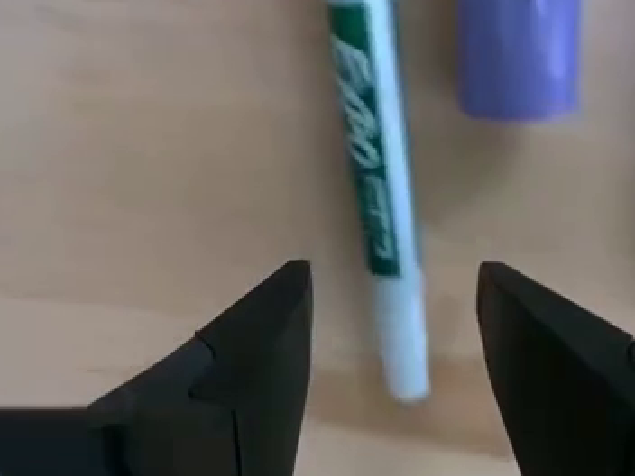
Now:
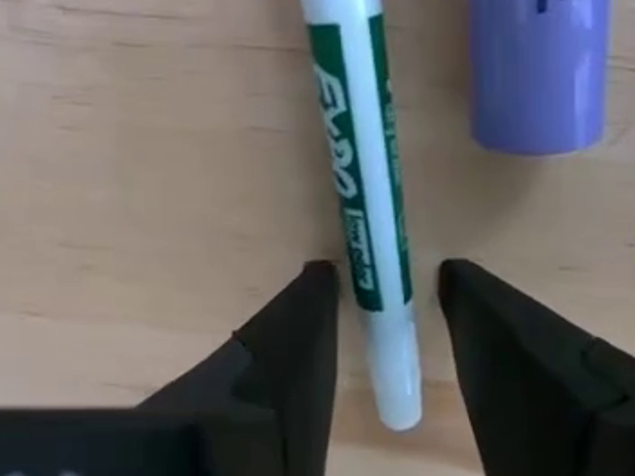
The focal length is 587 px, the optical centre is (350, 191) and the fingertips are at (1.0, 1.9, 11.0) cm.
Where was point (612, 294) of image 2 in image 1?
[585, 261]
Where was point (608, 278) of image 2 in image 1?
[581, 247]
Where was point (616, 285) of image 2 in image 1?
[588, 254]
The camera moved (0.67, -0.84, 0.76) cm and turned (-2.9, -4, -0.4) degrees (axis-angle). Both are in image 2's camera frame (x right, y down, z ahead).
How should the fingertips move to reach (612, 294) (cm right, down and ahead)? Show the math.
Match in image 1: (585, 261)
Lens distortion: small
Without the rotation = (585, 261) rotated by (2.9, 4, 0.4) degrees = (632, 235)
Shift in y = 235 − 294 = -59 px
Pixels from centre = 235 − 191 = 44 px
Depth = (focal length × move down − pixels from centre × move ahead) / shift = (587 × (-0.84) − 44 × 0.76) / (-59) = (-493.08 − 33.44) / (-59) = -526.52 / (-59) = 8.9 cm
Right of the camera = (x − centre x) × depth / focal length = (612 − 350) × 8.9 / 587 = 4.0 cm
Down from the camera = (y − centre y) × depth / focal length = (294 − 191) × 8.9 / 587 = 1.6 cm
From the fingertips = (right, down, depth) − fingertips = (4.0, 1.6, 8.9) − (1.0, 1.9, 11.0) = (3.0, -0.3, -2.1) cm
Would closing now pinch that exact spot? maybe
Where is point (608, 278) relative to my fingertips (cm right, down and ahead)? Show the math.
Match in image 1: (581, 247)
Lens distortion: small
Without the rotation = (581, 247) rotated by (2.9, 4, 0.4) degrees = (628, 220)
Shift in y = 220 − 278 = -58 px
Pixels from centre = 220 − 191 = 29 px
Depth = (focal length × move down − pixels from centre × move ahead) / shift = (587 × (-0.84) − 29 × 0.76) / (-58) = (-493.08 − 22.04) / (-58) = -515.12 / (-58) = 8.9 cm
Right of the camera = (x − centre x) × depth / focal length = (608 − 350) × 8.9 / 587 = 3.9 cm
Down from the camera = (y − centre y) × depth / focal length = (278 − 191) × 8.9 / 587 = 1.3 cm
From the fingertips = (right, down, depth) − fingertips = (3.9, 1.3, 8.9) − (1.0, 1.9, 11.0) = (2.9, -0.6, -2.1) cm
Would closing now pinch that exact spot? maybe
